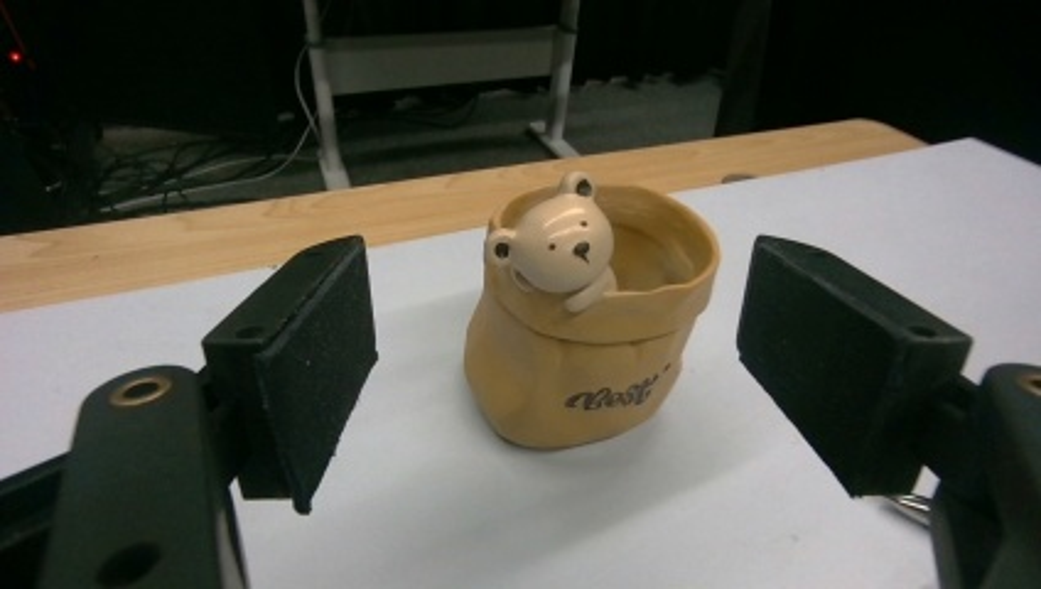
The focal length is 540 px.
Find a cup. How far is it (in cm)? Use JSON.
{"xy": [590, 332], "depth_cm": 16.2}
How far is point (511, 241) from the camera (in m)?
0.143
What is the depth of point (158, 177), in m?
1.545
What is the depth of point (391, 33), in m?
1.736
